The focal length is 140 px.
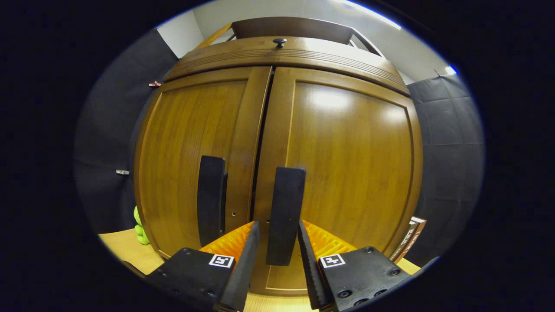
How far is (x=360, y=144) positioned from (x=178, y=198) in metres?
0.282

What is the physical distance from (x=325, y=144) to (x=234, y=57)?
0.810 feet

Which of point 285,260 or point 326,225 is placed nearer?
point 285,260

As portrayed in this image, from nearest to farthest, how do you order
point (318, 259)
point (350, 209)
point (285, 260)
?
1. point (318, 259)
2. point (285, 260)
3. point (350, 209)

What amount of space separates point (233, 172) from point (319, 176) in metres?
0.108

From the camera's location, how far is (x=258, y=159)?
16.9cm

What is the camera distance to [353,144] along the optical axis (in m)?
0.162

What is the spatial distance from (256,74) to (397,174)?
0.921ft

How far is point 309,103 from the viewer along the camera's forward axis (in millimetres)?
170

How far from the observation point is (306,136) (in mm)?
167

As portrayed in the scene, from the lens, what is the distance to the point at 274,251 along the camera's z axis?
0.120m

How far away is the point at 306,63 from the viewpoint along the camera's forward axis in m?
0.177

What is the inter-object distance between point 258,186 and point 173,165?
5.65 inches

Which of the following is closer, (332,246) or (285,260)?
(332,246)

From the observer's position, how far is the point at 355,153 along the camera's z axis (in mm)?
160

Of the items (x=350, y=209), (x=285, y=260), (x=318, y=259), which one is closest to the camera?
(x=318, y=259)

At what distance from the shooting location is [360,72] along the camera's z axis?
170 mm

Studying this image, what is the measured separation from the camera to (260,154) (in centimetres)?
16.7

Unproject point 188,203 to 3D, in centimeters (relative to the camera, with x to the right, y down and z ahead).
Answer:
(-13.5, 7.5, 16.7)

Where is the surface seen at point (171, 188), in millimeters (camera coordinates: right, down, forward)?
(-172, 53, 169)

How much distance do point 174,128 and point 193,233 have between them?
0.652 ft

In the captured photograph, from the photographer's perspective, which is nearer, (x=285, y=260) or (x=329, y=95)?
(x=285, y=260)

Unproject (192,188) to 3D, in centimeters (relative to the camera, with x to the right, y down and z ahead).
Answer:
(-12.4, 4.8, 16.8)
